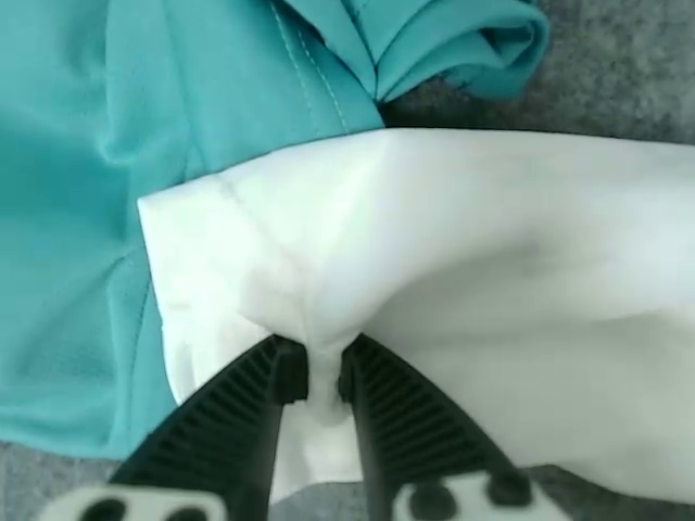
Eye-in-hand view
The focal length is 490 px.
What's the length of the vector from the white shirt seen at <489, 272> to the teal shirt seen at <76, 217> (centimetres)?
11.8 centimetres.
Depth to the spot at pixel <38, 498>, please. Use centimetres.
15.1 centimetres.
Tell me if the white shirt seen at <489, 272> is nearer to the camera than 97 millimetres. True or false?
False.
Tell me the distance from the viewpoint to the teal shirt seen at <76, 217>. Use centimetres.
14.4 centimetres.
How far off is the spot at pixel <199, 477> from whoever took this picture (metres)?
0.082 metres.
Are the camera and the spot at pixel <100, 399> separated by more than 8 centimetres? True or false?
True.
